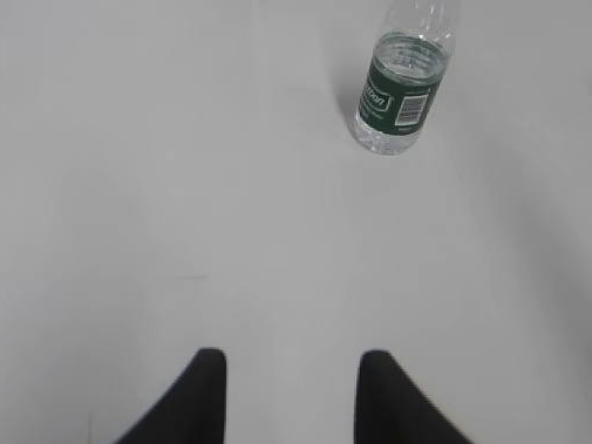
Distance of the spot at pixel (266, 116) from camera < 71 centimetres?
Yep
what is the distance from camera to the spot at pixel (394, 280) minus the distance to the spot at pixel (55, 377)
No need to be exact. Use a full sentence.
With the spot at pixel (55, 377) set to zero depth, the spot at pixel (394, 280) sits at 7 centimetres.
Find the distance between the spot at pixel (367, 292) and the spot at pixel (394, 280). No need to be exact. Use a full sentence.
Going straight from the spot at pixel (367, 292) to the spot at pixel (394, 280) covers 2 centimetres.
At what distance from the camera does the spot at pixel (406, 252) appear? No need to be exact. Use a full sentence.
The depth at the spot at pixel (406, 252) is 43 centimetres.
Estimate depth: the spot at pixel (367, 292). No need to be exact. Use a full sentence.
The depth at the spot at pixel (367, 292) is 40 centimetres.
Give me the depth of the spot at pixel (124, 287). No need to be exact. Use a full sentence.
The depth of the spot at pixel (124, 287) is 38 centimetres.
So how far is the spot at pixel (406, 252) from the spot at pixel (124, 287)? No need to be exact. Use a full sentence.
The real-world distance between the spot at pixel (406, 252) and the spot at pixel (124, 287) is approximately 20 centimetres.
